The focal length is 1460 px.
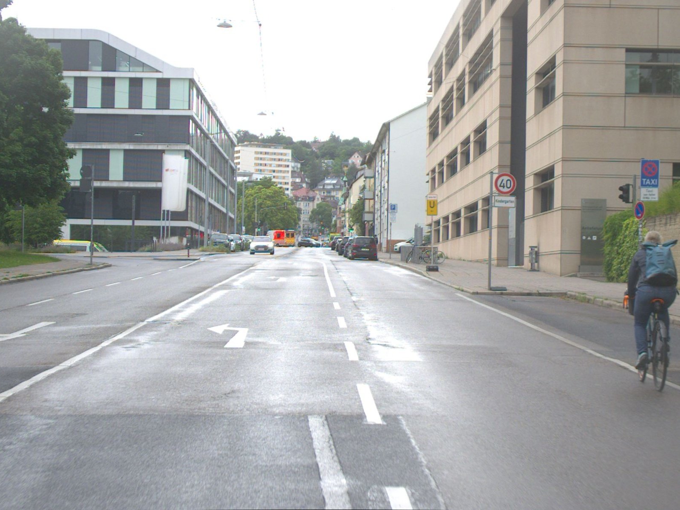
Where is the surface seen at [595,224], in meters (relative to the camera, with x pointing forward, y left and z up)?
(53.56, -9.37, 1.11)

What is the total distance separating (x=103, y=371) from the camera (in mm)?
15395

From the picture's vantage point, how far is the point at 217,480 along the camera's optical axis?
900cm

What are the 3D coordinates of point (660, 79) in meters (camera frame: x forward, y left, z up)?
(60.98, -13.37, 7.27)

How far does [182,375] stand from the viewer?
1501 cm

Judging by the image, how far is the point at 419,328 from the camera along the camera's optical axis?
23.5 metres

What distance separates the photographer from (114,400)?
13.1m

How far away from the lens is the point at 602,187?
5400cm

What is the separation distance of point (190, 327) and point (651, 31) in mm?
35539

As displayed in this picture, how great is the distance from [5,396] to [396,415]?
3661 millimetres

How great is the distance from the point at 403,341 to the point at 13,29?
5650 cm

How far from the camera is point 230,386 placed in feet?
46.2

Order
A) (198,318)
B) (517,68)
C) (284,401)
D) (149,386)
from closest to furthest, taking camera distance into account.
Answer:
1. (284,401)
2. (149,386)
3. (198,318)
4. (517,68)

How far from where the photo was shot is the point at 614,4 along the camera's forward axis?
5410cm

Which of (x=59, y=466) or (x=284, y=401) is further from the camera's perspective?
(x=284, y=401)

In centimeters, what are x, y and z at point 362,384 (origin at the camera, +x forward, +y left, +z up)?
(1448, -22, -128)

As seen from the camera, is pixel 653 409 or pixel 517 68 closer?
pixel 653 409

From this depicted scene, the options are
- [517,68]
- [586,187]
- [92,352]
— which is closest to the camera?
[92,352]

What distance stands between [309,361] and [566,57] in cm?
4168

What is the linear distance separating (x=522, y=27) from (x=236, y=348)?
5647 centimetres

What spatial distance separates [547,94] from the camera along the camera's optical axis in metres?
61.3

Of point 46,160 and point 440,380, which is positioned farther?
point 46,160

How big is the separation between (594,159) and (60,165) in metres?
29.9
